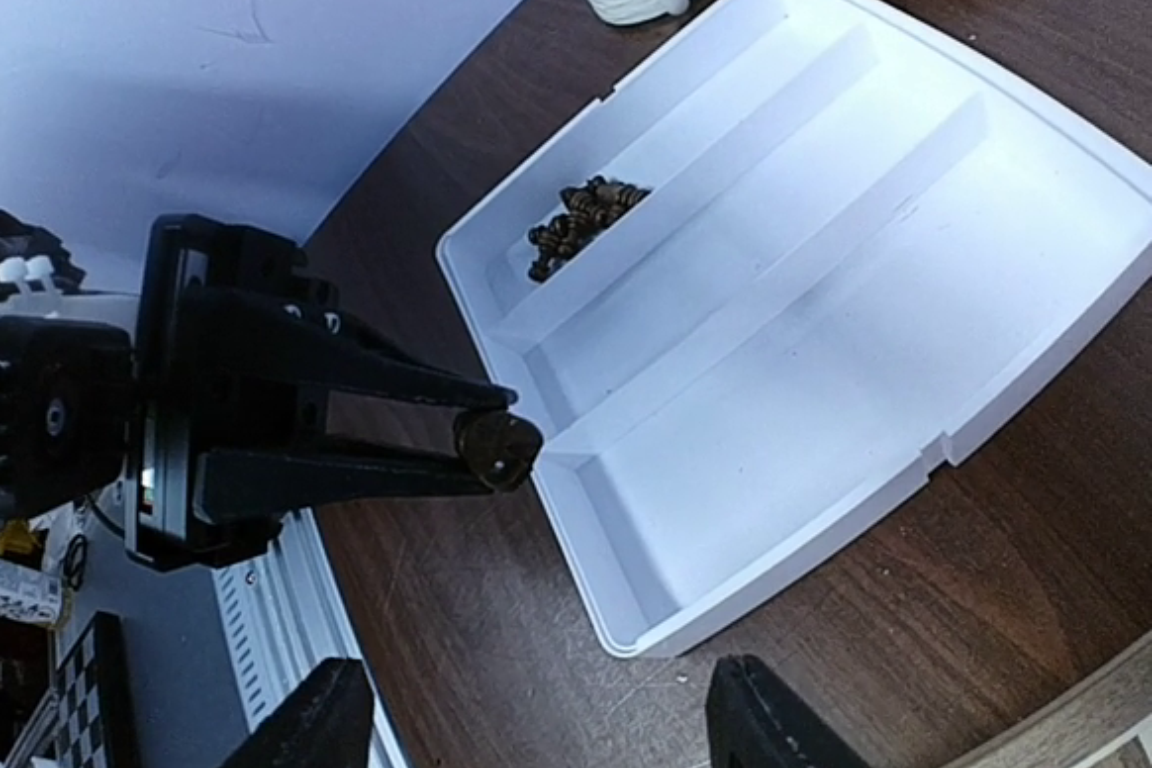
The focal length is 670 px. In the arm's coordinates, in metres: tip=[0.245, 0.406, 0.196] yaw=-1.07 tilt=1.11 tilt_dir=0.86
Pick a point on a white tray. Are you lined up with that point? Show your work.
White tray: pixel (881, 238)
Going straight down, the gripper lands at: (817, 691)
Offset right in the image: about 0.071 m
Offset up in the image: about 0.180 m
Image right, in the arm's axes = (cos(yaw), sin(yaw)) = (cos(-1.07), sin(-1.07)) = (0.480, -0.877)
Image up, in the arm's axes = (-sin(yaw), cos(yaw)) = (0.877, 0.480)
Move = offset right * image right + offset up * image up = 0.071 * (0.480, -0.877) + 0.180 * (0.877, 0.480) = (0.192, 0.024) m
New position = tip + move = (0.245, 0.406) + (0.192, 0.024) = (0.437, 0.430) m
Distance to move = sqrt(0.192^2 + 0.024^2) = 0.193 m
Lined up (within 0.02 m)? 0.193 >= 0.02, so no
